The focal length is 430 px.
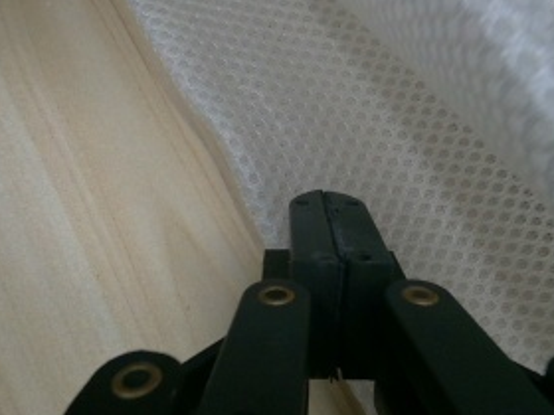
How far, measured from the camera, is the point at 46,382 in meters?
0.104

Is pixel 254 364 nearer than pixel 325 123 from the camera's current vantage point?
Yes

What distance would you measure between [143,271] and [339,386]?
0.182 ft

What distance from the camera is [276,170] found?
117mm

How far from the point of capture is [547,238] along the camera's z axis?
0.096 m

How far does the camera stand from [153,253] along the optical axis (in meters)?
0.112

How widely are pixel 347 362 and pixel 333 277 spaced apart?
1.6cm

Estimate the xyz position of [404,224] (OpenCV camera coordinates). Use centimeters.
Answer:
(3.0, 0.4, 10.1)

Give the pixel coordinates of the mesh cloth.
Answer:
(420, 163)

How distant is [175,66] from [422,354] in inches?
4.04

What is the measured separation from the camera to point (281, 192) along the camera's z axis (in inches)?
4.46

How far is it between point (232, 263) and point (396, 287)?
0.178ft

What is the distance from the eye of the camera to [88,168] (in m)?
0.115

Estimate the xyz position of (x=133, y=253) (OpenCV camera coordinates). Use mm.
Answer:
(-37, 12, 111)

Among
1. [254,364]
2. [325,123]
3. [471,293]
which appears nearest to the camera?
[254,364]

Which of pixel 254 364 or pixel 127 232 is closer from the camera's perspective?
pixel 254 364

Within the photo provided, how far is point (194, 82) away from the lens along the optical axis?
0.122 m

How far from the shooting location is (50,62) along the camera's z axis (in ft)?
0.398
